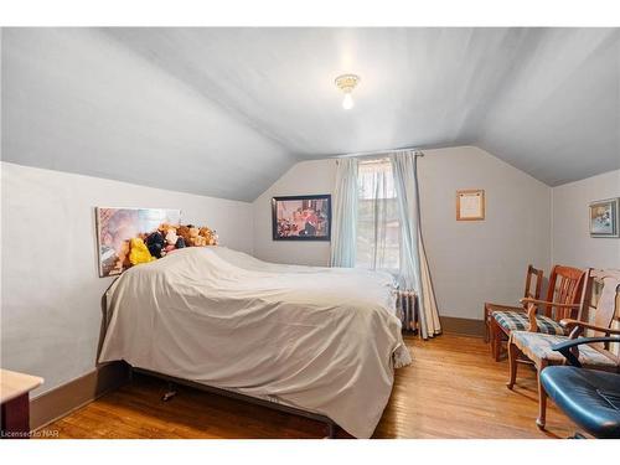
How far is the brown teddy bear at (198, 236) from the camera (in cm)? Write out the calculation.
Edge pixels: (196, 227), (196, 246)
Physical size ~ 20.4 cm
Size in the image = 246 - 227 = 19 px
Focal length ~ 270 px
Distance from the camera = focal length * physical size / size in the image = 270 * 20.4 / 19 = 289.9 cm
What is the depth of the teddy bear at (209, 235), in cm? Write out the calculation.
Edge pixels: (206, 226), (206, 245)
Physical size ~ 21.6 cm
Size in the image = 245 - 226 = 19 px
Distance from the camera = focal length * physical size / size in the image = 270 * 21.6 / 19 = 306.9 cm
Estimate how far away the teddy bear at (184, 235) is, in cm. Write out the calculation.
Edge pixels: (184, 225), (183, 247)
Physical size ~ 23.5 cm
Size in the image = sqrt((184 - 183)**2 + (247 - 225)**2) = 22 px
Distance from the camera = focal length * physical size / size in the image = 270 * 23.5 / 22 = 288.4 cm
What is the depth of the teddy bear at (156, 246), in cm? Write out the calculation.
Edge pixels: (155, 230), (155, 258)
Physical size ~ 25.5 cm
Size in the image = 258 - 230 = 28 px
Distance from the camera = focal length * physical size / size in the image = 270 * 25.5 / 28 = 245.9 cm
